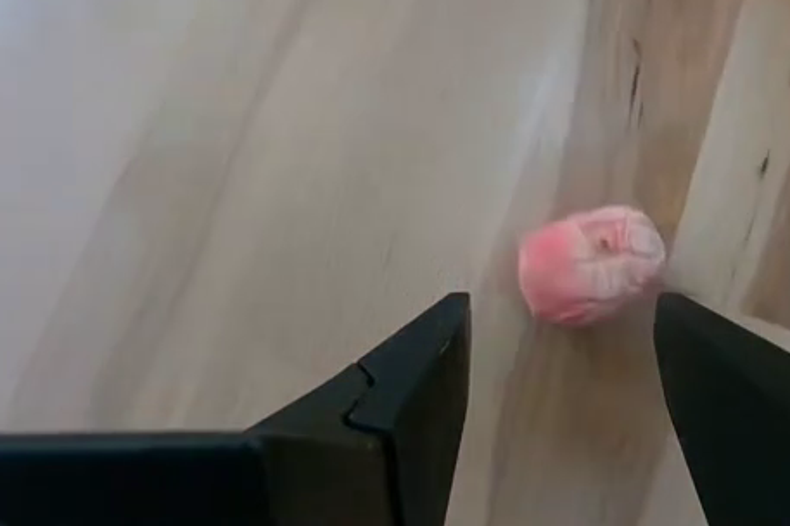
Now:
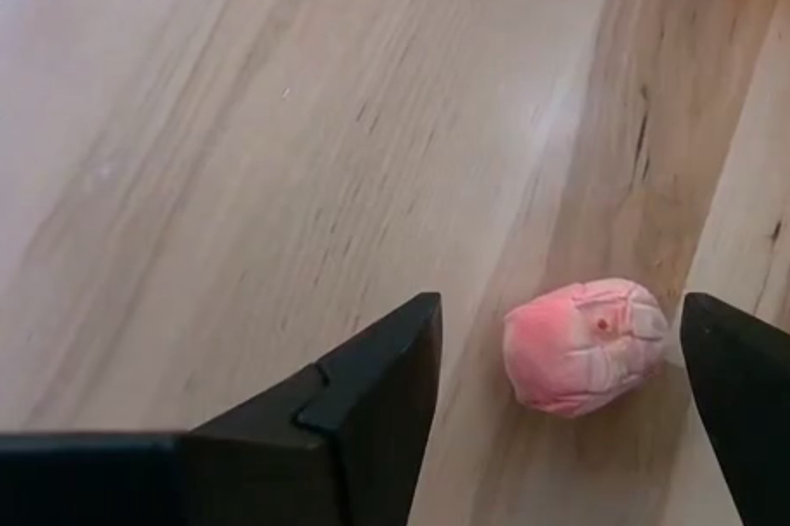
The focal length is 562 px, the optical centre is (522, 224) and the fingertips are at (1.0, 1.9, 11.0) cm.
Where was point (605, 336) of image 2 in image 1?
[608, 253]
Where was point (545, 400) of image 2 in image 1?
[557, 310]
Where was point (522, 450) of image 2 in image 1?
[541, 362]
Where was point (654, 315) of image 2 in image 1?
[651, 235]
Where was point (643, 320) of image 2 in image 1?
[641, 239]
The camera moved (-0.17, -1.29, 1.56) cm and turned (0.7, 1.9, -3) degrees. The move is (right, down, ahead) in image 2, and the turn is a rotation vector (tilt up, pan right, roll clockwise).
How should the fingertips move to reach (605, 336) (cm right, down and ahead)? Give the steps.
Match in image 1: (608, 253)
Lens distortion: small
With the camera's turn undone = (608, 253) rotated by (-0.7, -1.9, 3) degrees = (587, 264)
Disparity in y = 264 − 336 = -72 px
Pixels from centre = 264 − 224 = 40 px
Depth = (focal length × move down − pixels from centre × move ahead) / disparity = (562 × (-1.29) − 40 × 1.56) / (-72) = (-724.98 − 62.4) / (-72) = -787.38 / (-72) = 10.9 cm
Right of the camera = (x − centre x) × depth / focal length = (605 − 522) × 10.9 / 562 = 1.6 cm
Down from the camera = (y − centre y) × depth / focal length = (336 − 224) × 10.9 / 562 = 2.2 cm
Offset = (right, down, depth) − fingertips = (1.6, 2.2, 10.9) − (1.0, 1.9, 11.0) = (0.6, 0.3, -0.1) cm
Between the fingers? yes
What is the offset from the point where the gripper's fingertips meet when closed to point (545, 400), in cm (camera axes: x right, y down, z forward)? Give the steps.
Match in image 1: (557, 310)
Lens distortion: small
With the camera's turn undone = (557, 310) rotated by (-0.7, -1.9, 3) degrees = (534, 318)
Disparity in y = 318 − 400 = -82 px
Pixels from centre = 318 − 224 = 94 px
Depth = (focal length × move down − pixels from centre × move ahead) / disparity = (562 × (-1.29) − 94 × 1.56) / (-82) = (-724.98 − 146.64) / (-82) = -871.62 / (-82) = 10.6 cm
Right of the camera = (x − centre x) × depth / focal length = (545 − 522) × 10.6 / 562 = 0.4 cm
Down from the camera = (y − centre y) × depth / focal length = (400 − 224) × 10.6 / 562 = 3.3 cm
Offset = (right, down, depth) − fingertips = (0.4, 3.3, 10.6) − (1.0, 1.9, 11.0) = (-0.6, 1.4, -0.4) cm
Between the fingers? maybe
